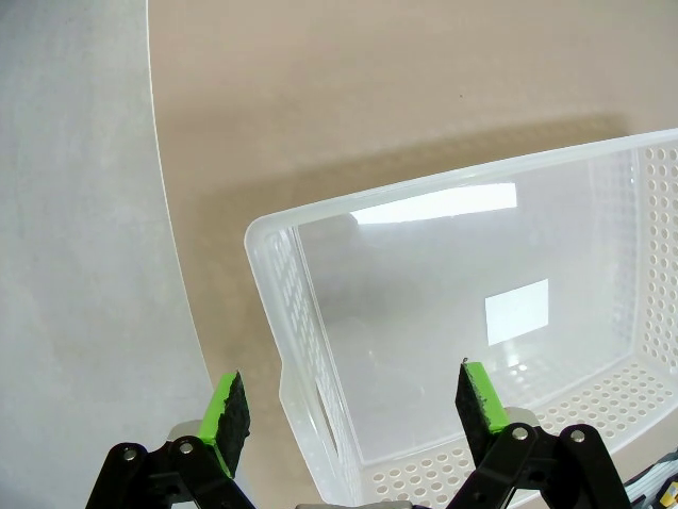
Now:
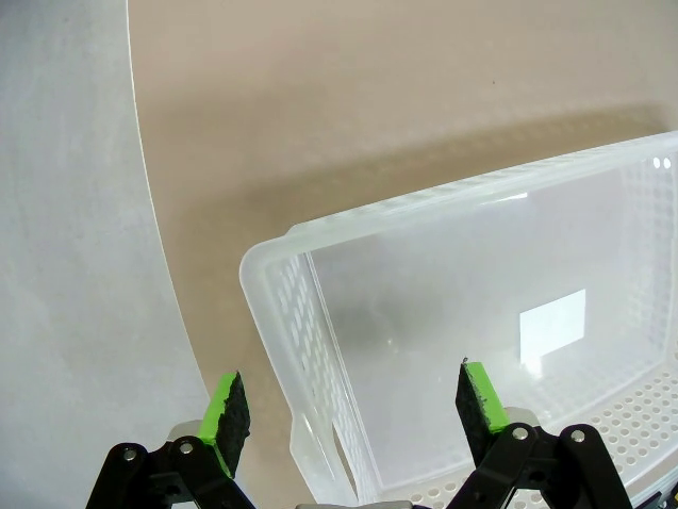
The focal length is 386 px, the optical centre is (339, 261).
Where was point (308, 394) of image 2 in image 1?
[296, 350]
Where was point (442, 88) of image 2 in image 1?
[418, 99]
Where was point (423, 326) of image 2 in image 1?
[399, 307]
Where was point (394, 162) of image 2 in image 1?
[375, 162]
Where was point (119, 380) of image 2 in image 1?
[109, 378]
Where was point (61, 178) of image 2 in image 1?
[58, 176]
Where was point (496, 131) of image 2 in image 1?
[465, 137]
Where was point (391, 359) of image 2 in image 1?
[370, 337]
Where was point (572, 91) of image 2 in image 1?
[536, 101]
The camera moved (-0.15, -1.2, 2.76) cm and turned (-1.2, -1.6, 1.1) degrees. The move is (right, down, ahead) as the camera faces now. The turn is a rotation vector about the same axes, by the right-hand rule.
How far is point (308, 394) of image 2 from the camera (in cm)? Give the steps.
Same point in image 1: (296, 350)
Lens distortion: small
With the camera's turn undone = (296, 350) rotated by (1.2, 1.6, -1.1) degrees = (309, 342)
Disparity in y = 342 - 394 = -52 px
Pixels from centre = 342 - 261 = 81 px
Depth = (focal length · move down - pixels from centre · move ahead) / disparity = (386 · (-1.2) - 81 · 2.76) / (-52) = (-463.2 - 223.56) / (-52) = -686.76 / (-52) = 13.2 cm
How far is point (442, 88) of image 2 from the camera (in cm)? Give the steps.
Same point in image 1: (418, 99)
Lens distortion: too large to triangulate
Depth ≈ 16.5 cm
